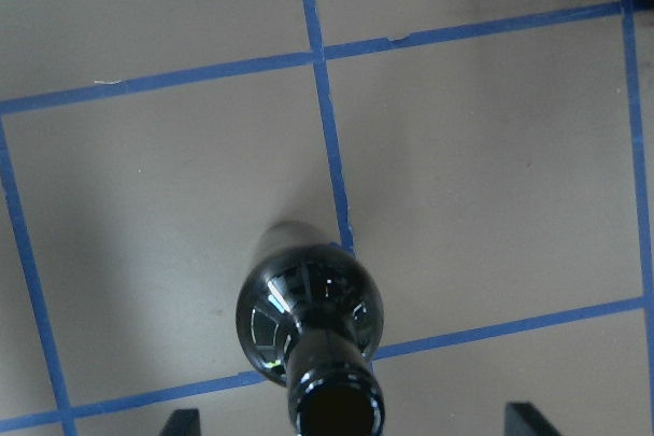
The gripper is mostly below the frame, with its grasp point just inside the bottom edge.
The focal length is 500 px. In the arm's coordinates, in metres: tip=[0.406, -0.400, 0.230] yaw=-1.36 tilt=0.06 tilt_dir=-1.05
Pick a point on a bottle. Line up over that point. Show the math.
Bottle: pixel (308, 310)
Spot straight below the gripper: (349, 416)
Offset right in the image ≈ -0.011 m
Offset up in the image ≈ 0.022 m
Image right, in the arm's axes = (cos(yaw), sin(yaw)) = (cos(-1.36), sin(-1.36)) = (0.209, -0.978)
Image up, in the arm's axes = (-sin(yaw), cos(yaw)) = (0.978, 0.209)
Move = offset right × image right + offset up × image up = -0.011 × (0.209, -0.978) + 0.022 × (0.978, 0.209) = (0.019, 0.015) m
New position = tip + move = (0.406, -0.400) + (0.019, 0.015) = (0.425, -0.385) m
Distance to move = √(0.019² + 0.015²) = 0.024 m
Lined up before moving (within 0.02 m)? 0.024 ≥ 0.02, so no
